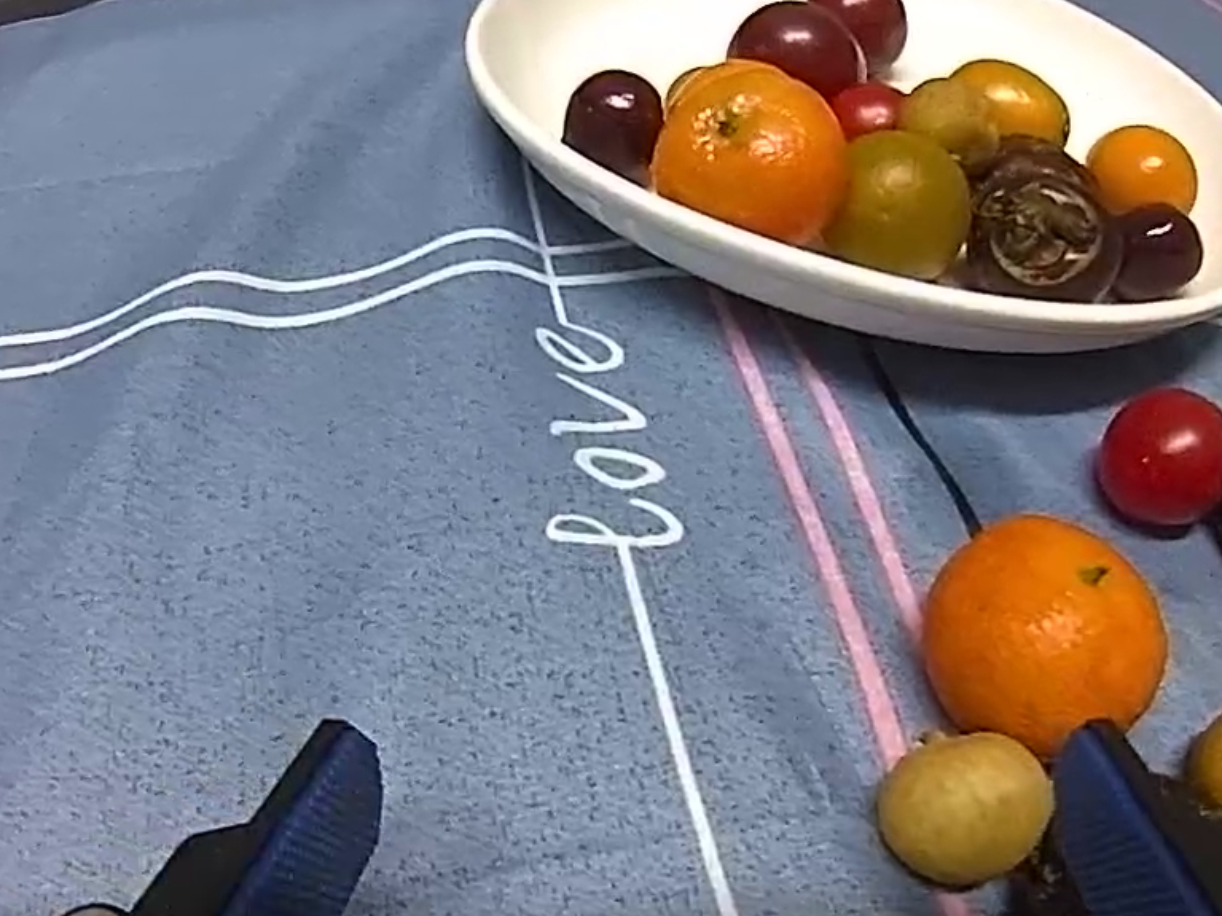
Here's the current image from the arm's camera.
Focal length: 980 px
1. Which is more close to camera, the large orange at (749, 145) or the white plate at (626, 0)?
large orange
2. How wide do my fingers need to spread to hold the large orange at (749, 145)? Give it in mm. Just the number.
42
